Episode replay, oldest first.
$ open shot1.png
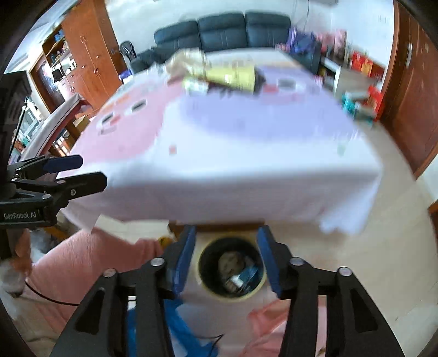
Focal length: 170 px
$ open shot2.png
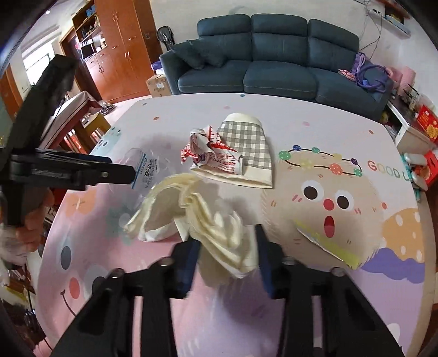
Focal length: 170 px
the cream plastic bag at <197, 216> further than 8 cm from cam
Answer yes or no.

yes

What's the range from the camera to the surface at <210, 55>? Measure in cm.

The estimated depth of the surface at <210, 55> from the camera is 103.2 cm.

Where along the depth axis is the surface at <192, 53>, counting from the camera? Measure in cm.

In camera coordinates, the surface at <192, 53> has a depth of 103.9 cm.

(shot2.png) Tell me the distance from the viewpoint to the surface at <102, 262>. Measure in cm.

The surface at <102, 262> lies at roughly 15.7 cm from the camera.

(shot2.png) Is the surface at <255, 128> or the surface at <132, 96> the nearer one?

From the camera's viewpoint, the closer of the surface at <255, 128> and the surface at <132, 96> is the surface at <255, 128>.

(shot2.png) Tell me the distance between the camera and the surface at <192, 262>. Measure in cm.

The distance from the camera to the surface at <192, 262> is 8.4 cm.

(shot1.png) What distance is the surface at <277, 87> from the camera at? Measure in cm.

The surface at <277, 87> sits 28.6 cm from the camera.

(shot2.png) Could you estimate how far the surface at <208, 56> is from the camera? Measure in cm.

The surface at <208, 56> sits 103.6 cm from the camera.

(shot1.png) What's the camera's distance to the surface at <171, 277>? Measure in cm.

Seen from the camera, the surface at <171, 277> lies at a depth of 7.1 cm.

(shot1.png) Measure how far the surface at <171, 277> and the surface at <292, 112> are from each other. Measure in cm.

A straight line from the surface at <171, 277> to the surface at <292, 112> would be 26.8 cm long.

